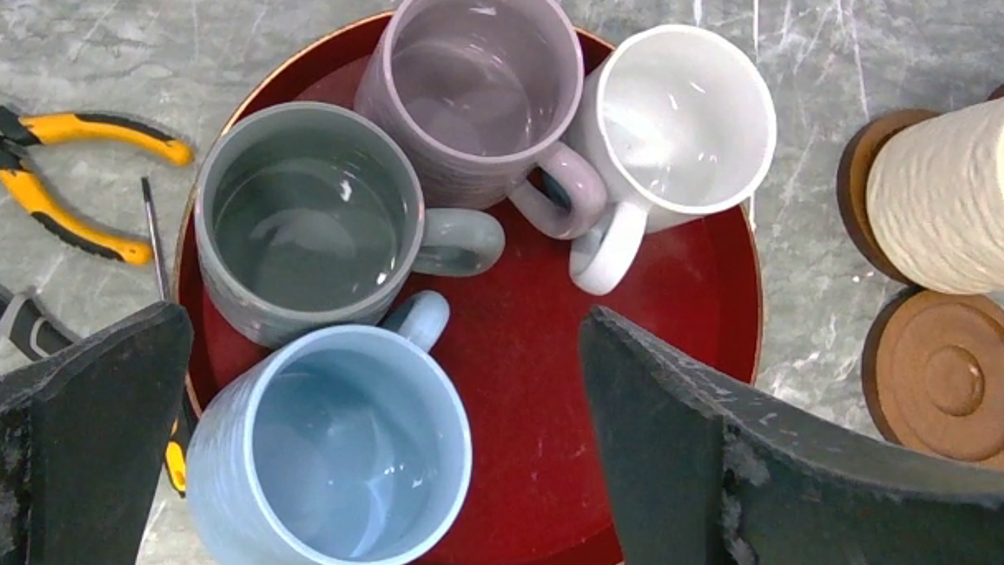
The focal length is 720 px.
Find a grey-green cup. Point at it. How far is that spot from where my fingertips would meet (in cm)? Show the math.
Where the fingertips would meet: pixel (380, 316), depth ≈ 14.9 cm
Grey-green cup: pixel (316, 223), depth ≈ 36.5 cm
Forward = object depth − fingertip depth = 36.5 − 14.9 = 21.6 cm
Right of the fingertips ≈ -4.1 cm
Down from the fingertips ≈ -2.2 cm
Straight-line distance = √(forward² + right² + down²) = √(21.6² + (-4.1)² + (-2.2)²) = 22.1 cm
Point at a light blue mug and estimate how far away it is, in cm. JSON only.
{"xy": [331, 438], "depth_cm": 34.2}
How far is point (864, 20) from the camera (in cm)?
45.2
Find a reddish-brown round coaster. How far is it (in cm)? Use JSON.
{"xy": [953, 389], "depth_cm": 41.1}
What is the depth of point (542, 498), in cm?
36.5
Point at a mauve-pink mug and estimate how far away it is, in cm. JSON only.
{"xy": [471, 80], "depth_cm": 38.9}
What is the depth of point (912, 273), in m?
0.410
